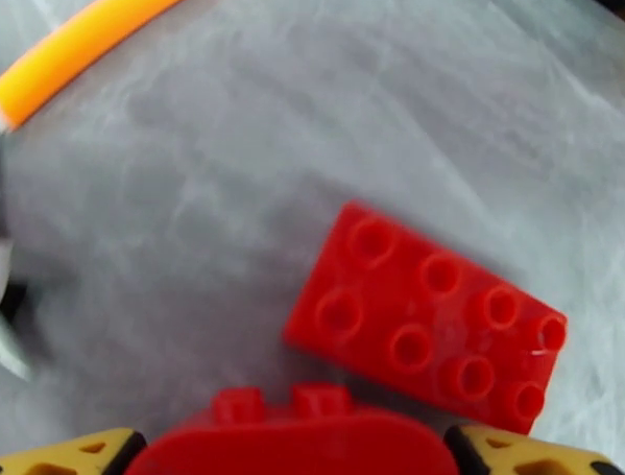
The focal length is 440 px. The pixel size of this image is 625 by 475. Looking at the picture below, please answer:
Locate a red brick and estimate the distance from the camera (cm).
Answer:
(290, 471), 6.3 cm

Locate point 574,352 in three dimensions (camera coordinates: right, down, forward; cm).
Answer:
(8.0, 3.5, 11.2)

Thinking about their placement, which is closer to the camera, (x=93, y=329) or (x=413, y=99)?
(x=93, y=329)

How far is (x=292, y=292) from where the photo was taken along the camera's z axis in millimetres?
105

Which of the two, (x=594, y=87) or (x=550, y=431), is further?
(x=594, y=87)

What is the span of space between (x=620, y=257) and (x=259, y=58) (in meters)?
0.135

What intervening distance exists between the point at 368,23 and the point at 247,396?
113 mm

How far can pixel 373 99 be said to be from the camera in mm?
120

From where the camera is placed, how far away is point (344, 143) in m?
0.116

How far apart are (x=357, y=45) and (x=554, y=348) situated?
3.99 inches

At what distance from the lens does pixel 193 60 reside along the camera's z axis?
0.116 metres

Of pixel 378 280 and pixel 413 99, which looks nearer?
pixel 378 280

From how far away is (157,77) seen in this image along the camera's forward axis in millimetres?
114

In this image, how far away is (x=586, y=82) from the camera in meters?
0.137

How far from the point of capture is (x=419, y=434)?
0.067 m

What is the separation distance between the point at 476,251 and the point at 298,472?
7.7 cm

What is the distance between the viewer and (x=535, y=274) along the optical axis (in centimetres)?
11.5

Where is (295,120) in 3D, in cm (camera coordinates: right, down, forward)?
(-0.4, -3.1, 11.6)
